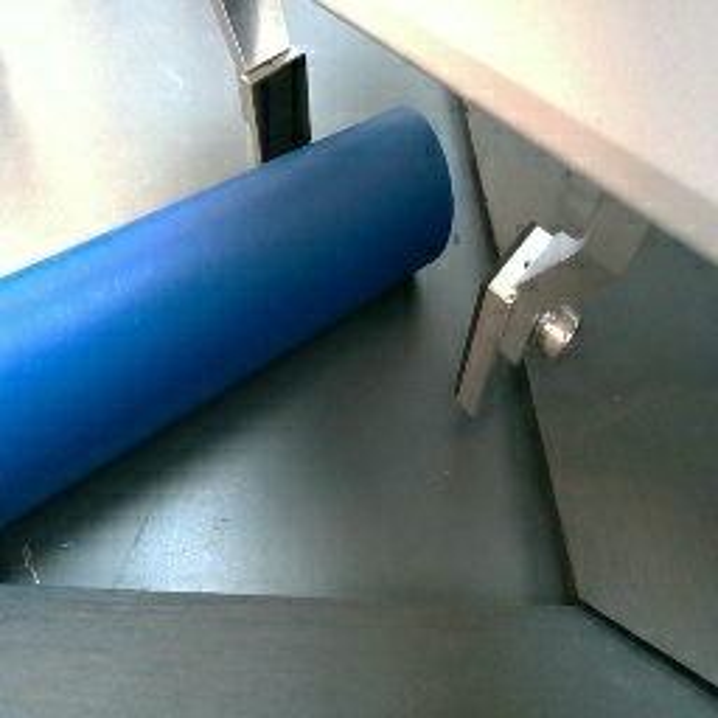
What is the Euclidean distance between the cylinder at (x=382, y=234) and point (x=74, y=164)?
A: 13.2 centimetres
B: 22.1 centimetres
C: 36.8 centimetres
A: 13.2 centimetres
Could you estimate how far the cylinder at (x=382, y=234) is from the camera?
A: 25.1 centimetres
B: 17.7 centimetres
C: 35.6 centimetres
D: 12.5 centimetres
D: 12.5 centimetres
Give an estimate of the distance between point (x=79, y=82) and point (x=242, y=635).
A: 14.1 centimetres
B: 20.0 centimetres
B: 20.0 centimetres
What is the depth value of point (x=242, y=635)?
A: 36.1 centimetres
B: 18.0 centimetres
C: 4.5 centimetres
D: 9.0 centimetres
D: 9.0 centimetres
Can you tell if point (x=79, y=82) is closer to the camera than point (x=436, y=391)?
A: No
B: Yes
A: No
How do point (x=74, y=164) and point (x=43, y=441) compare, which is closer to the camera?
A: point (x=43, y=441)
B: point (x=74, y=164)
A: point (x=43, y=441)
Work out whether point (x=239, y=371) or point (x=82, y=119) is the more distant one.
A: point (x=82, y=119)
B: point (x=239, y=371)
A: point (x=82, y=119)
